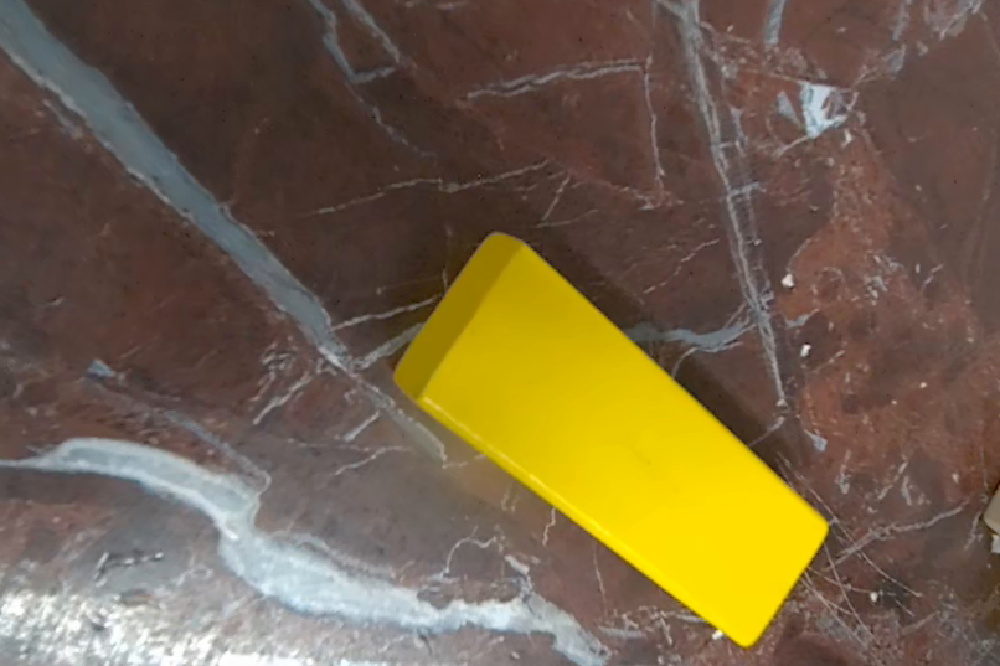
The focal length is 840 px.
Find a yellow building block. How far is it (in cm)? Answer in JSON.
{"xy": [521, 364], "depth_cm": 13.7}
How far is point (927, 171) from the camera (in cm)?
18.2
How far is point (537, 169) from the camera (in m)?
0.148
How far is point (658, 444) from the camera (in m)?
0.150
